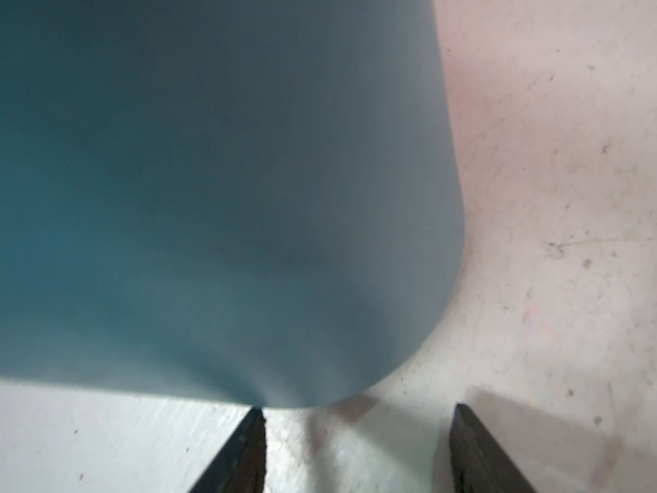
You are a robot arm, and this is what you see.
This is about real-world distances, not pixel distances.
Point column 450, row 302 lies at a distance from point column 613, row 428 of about 2 inches.
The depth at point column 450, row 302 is 4 inches.
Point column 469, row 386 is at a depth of 4 inches.
